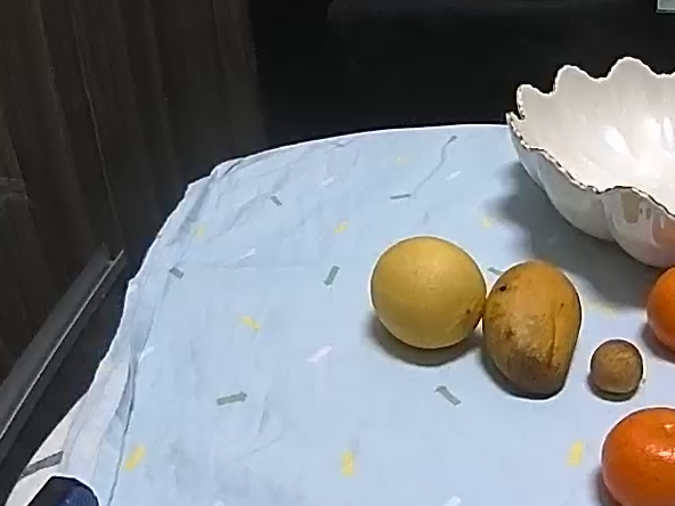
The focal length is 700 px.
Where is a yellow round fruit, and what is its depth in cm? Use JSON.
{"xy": [427, 283], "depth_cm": 32.5}
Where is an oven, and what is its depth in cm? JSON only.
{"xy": [400, 5], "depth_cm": 85.6}
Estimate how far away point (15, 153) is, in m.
0.43
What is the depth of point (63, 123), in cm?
49.9
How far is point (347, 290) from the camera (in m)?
0.40
